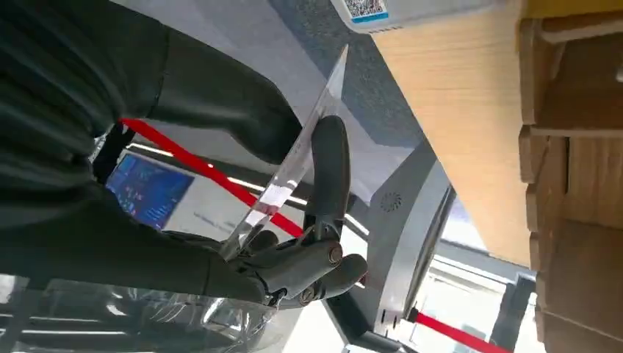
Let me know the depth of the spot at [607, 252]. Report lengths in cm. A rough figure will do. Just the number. 15
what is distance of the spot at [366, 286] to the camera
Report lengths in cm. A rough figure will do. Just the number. 117
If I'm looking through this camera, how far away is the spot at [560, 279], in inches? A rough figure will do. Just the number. 6
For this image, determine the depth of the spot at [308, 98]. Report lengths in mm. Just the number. 1953
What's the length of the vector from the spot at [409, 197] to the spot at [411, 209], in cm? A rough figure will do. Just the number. 5
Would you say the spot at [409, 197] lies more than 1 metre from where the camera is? yes
